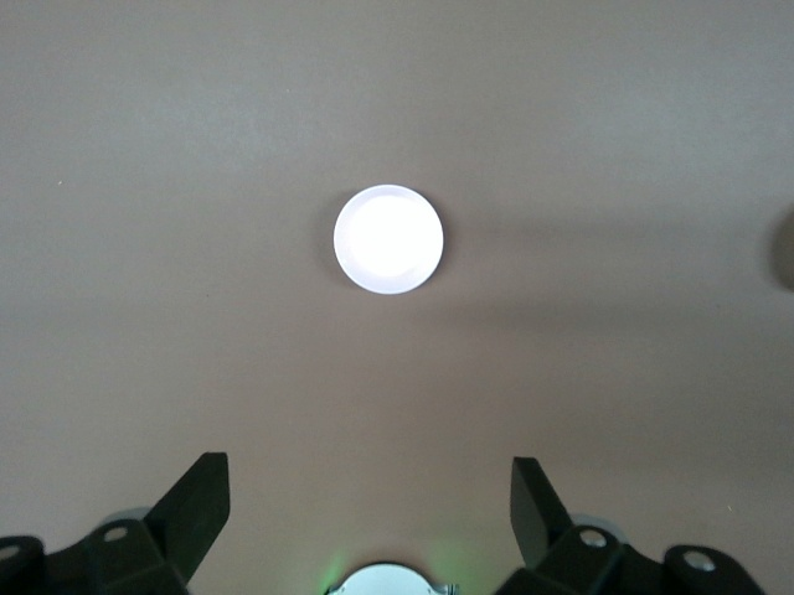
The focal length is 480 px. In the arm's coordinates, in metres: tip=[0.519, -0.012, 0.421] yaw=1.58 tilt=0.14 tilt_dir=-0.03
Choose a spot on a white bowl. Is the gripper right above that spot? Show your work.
White bowl: pixel (387, 239)
Spot straight below the gripper: (393, 274)
Offset right in the picture ~ -0.007 m
Offset up in the picture ~ 0.041 m
Picture right, in the arm's axes = (cos(yaw), sin(yaw)) = (cos(1.58), sin(1.58)) = (-0.009, 1.000)
Picture up, in the arm's axes = (-sin(yaw), cos(yaw)) = (-1.000, -0.009)
Move = offset right * picture right + offset up * picture up = -0.007 * (-0.009, 1.000) + 0.041 * (-1.000, -0.009) = (-0.041, -0.007) m
Target = tip + move = (0.519, -0.012) + (-0.041, -0.007) = (0.478, -0.019) m
Distance to move = sqrt((-0.041)**2 + (-0.007)**2) = 0.042 m
Lined up (within 0.02 m)? 0.042 >= 0.02, so no
